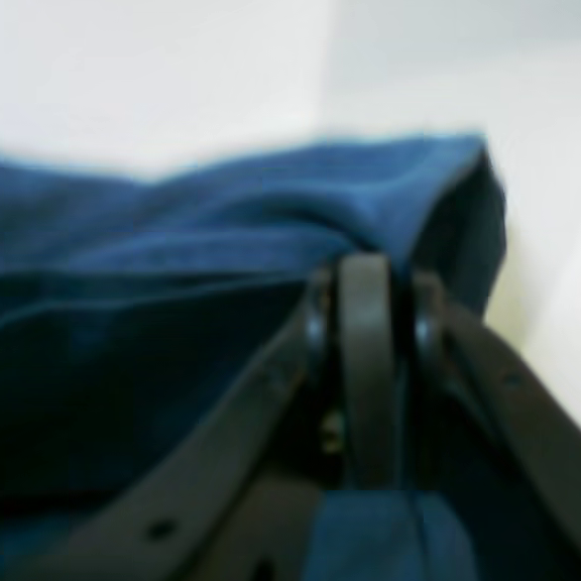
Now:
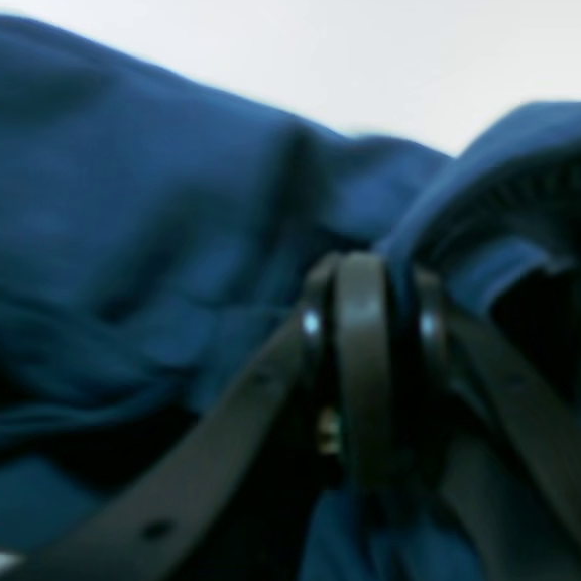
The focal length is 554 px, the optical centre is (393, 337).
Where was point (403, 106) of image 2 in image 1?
out of view
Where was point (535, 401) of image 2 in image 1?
on the gripper
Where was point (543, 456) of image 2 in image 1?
on the gripper
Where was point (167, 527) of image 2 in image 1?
on the gripper
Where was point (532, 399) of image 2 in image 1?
on the gripper
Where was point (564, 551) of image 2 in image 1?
on the gripper
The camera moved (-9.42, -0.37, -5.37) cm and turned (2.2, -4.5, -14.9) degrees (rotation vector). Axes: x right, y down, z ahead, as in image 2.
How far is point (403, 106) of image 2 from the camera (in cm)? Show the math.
In image 1: out of view, so can't triangulate
Depth ≈ 21.3 cm
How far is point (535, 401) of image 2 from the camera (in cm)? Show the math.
In image 1: it moves with the camera, so can't triangulate
Depth ≈ 7.8 cm
